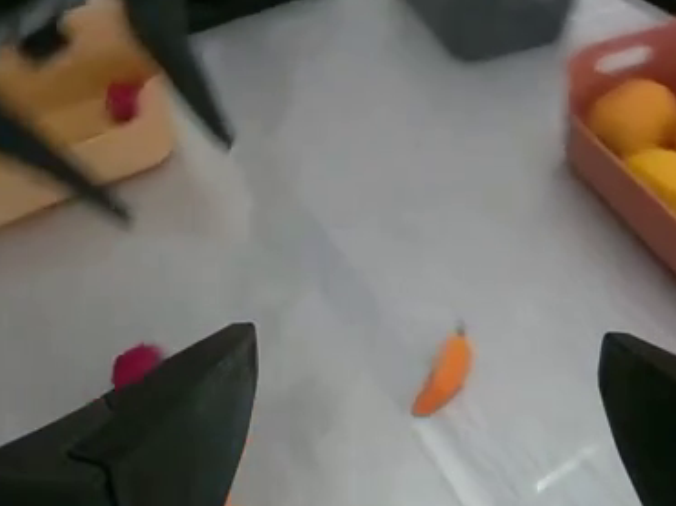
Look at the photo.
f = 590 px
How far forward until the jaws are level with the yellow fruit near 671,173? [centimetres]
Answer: 28.0
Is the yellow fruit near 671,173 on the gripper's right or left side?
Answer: right
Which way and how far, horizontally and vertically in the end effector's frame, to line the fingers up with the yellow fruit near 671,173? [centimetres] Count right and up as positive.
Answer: (17.7, -3.2)
